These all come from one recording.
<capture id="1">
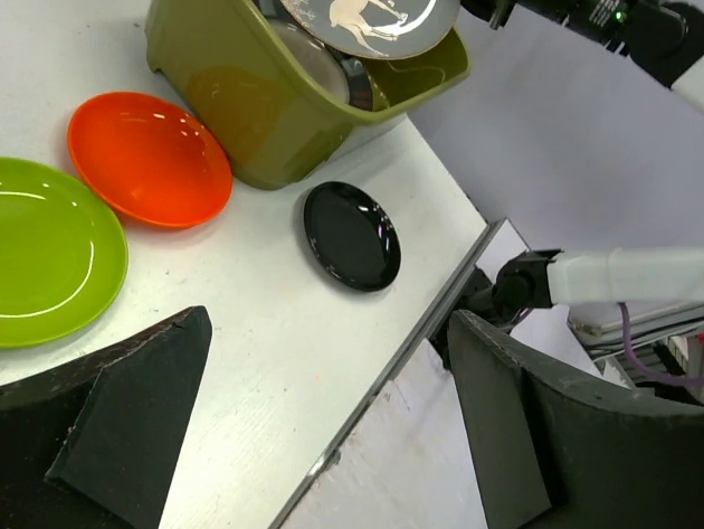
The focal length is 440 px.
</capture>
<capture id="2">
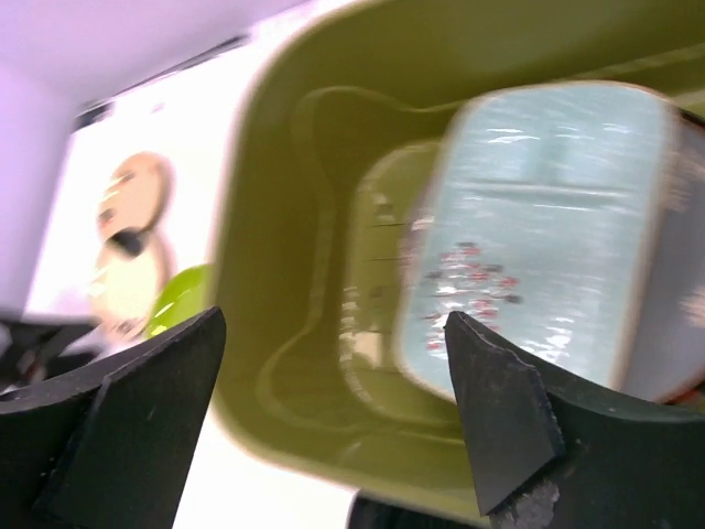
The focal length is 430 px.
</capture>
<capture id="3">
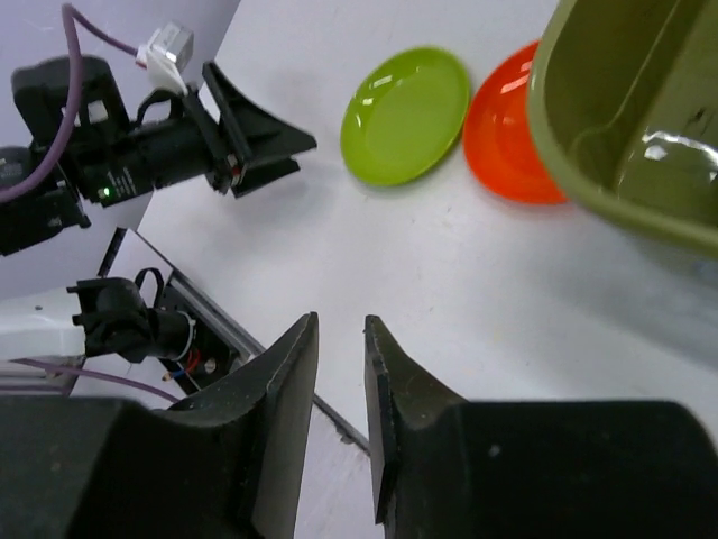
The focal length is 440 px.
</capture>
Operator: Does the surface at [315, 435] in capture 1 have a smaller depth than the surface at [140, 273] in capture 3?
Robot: Yes
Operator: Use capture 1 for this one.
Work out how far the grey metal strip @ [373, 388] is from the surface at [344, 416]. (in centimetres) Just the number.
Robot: 5.4
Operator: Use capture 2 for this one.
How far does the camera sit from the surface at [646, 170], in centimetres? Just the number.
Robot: 24.7
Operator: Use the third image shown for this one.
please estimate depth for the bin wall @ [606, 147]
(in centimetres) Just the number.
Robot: 27.1
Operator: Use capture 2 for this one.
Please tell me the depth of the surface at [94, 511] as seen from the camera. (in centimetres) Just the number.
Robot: 7.8
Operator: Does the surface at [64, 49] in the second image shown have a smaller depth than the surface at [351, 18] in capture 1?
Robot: No
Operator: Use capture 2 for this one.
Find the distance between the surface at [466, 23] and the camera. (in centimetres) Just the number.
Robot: 26.9
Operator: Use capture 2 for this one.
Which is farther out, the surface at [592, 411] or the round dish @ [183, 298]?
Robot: round dish @ [183, 298]
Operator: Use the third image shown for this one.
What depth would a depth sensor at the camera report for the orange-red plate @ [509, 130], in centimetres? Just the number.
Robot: 37.4
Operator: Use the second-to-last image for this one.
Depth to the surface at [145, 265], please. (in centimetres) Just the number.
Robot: 58.5
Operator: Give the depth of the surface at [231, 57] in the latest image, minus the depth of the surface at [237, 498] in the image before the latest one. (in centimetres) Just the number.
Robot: 27.7
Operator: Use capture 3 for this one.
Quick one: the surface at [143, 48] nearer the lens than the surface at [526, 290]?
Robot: No
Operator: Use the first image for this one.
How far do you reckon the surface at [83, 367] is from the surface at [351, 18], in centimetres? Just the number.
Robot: 43.2
